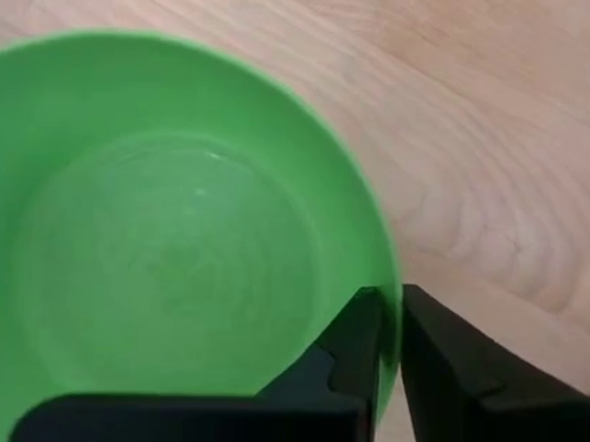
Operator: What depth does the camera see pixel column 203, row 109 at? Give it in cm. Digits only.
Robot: 12.4
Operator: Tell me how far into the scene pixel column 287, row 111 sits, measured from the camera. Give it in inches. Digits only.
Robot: 4.6
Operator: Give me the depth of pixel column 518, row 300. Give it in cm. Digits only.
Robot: 14.5
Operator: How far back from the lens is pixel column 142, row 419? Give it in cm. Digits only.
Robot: 3.5
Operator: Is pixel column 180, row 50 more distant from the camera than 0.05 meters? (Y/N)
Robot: Y
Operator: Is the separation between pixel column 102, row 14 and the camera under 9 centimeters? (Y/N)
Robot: N
